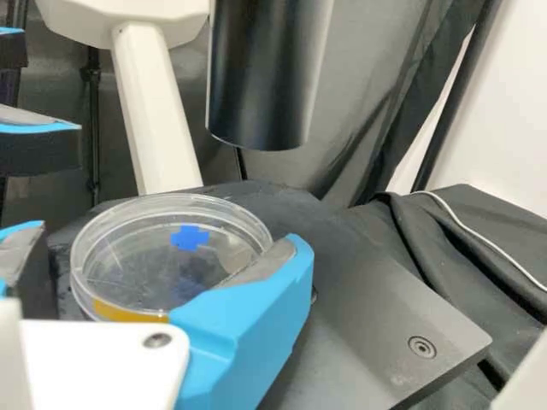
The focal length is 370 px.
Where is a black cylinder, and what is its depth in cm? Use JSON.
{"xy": [267, 46], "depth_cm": 13.2}
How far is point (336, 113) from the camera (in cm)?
80.0
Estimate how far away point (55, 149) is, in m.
0.20
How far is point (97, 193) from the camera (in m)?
0.81
